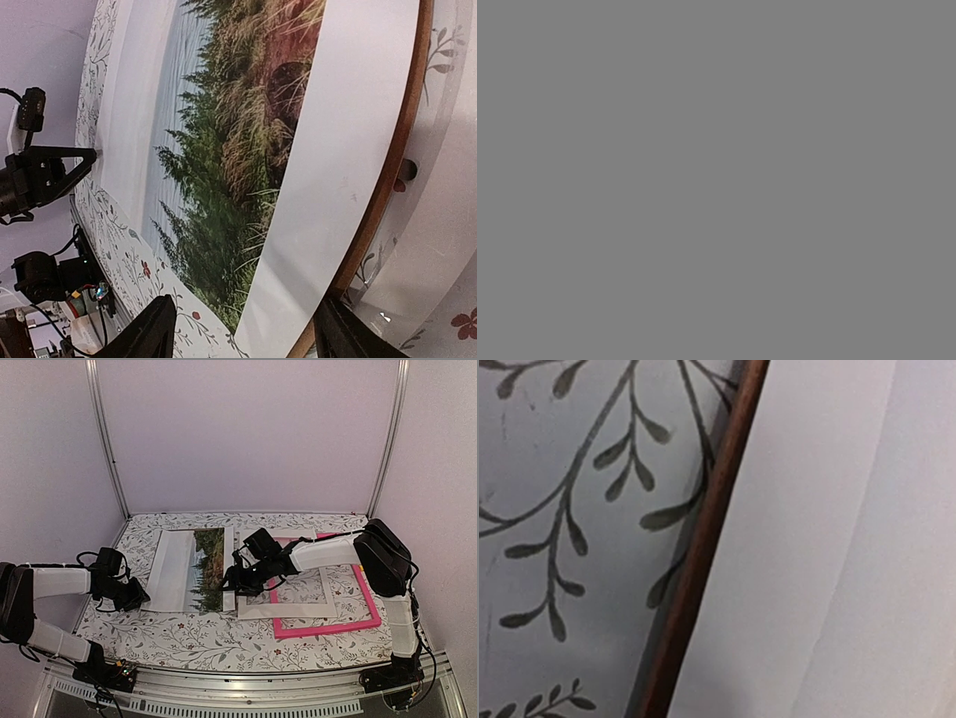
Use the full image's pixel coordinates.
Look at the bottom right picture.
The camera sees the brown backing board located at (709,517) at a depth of 97 millimeters.
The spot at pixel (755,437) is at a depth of 97 millimeters.
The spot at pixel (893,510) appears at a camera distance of 121 millimeters.
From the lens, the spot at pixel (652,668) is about 96 millimeters away.
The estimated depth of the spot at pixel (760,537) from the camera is 101 millimeters.
